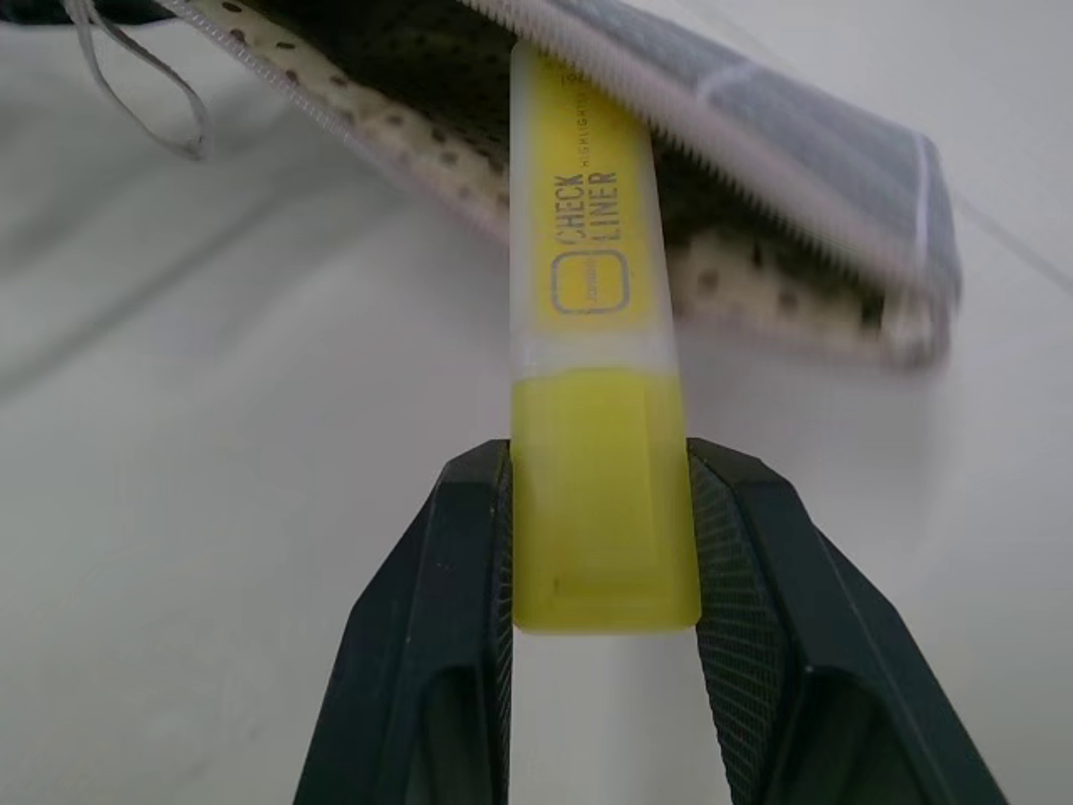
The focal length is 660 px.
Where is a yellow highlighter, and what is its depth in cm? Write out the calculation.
Pixel: (597, 418)
Edge pixels: (511, 339), (672, 335)
Size in pixels = √((672 − 511)² + (339 − 335)²) = 161 px
Actual size ≈ 2.4 cm
Distance from the camera = focal length × actual size / size in pixels = 660 × 2.4 / 161 = 9.8 cm
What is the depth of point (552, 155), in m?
0.110
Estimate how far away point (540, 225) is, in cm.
10.5
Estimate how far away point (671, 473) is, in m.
0.088
